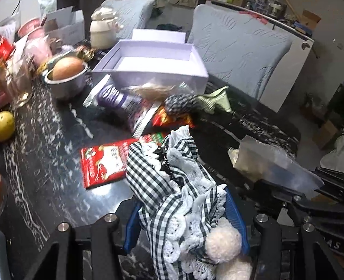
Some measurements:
| viewer distance to the bench at (x=49, y=175) | 18.3 cm |
| viewer distance to the surface at (x=231, y=208) | 8.7 cm |
| viewer distance to the surface at (x=49, y=124) | 24.3 cm |
| viewer distance to the surface at (x=177, y=174) | 8.9 cm |
| viewer distance to the surface at (x=207, y=123) | 28.8 cm |
| viewer distance to the surface at (x=126, y=30) | 62.9 cm |
